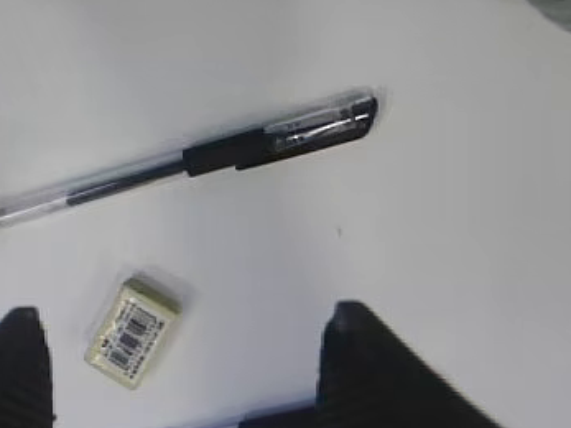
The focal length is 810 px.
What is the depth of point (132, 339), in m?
0.283
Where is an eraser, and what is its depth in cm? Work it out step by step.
Pixel: (135, 330)
Opposite edges: (106, 373), (158, 285)
Size in pixels = √((158 - 106)² + (373 - 285)²) = 102 px
Real size ≈ 3.5 cm
Distance from the camera = focal length × real size / size in pixels = 810 × 3.5 / 102 = 27.8 cm
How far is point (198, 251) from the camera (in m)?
0.288
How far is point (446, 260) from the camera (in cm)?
27.3
